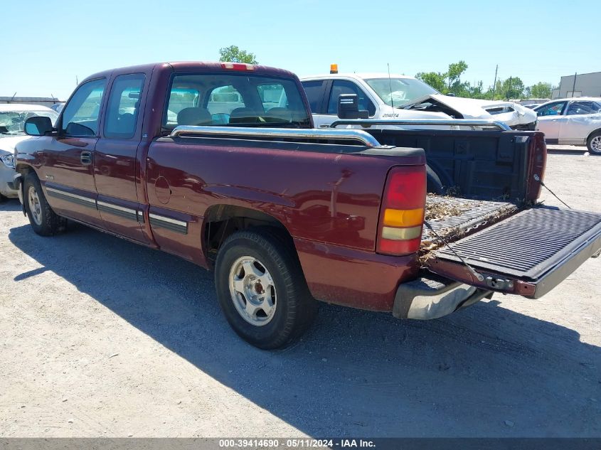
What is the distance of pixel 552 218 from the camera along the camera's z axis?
3689 mm

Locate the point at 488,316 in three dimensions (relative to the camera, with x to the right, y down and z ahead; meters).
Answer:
(1.52, 0.74, 3.95)

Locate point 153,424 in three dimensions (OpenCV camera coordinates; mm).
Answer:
(-819, 1118, 2734)

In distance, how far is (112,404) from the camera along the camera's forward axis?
2.91 meters

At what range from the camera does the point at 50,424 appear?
2756 millimetres

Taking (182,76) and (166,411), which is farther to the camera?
(182,76)

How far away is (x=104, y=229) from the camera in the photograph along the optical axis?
15.9ft

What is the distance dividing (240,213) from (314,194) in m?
0.82

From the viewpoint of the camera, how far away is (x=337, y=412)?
9.18 feet

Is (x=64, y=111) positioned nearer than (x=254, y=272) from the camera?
No

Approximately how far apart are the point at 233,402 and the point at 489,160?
2.88 meters

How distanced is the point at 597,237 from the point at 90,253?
4.99 m

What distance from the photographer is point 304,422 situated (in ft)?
8.92

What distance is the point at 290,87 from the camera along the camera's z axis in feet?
16.3

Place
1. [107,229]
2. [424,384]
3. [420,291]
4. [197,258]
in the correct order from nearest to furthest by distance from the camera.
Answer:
[420,291]
[424,384]
[197,258]
[107,229]

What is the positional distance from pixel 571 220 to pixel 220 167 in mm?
2587

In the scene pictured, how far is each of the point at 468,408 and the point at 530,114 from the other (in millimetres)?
9571

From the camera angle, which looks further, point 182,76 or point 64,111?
point 64,111

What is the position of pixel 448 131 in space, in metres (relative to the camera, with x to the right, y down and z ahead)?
(1.32, -0.83, 4.35)

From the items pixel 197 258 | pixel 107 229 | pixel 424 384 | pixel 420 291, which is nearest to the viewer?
pixel 420 291

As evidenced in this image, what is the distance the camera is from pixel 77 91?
5.29 m

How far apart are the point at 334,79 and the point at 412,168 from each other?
6.32m

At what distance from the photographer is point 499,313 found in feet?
13.2
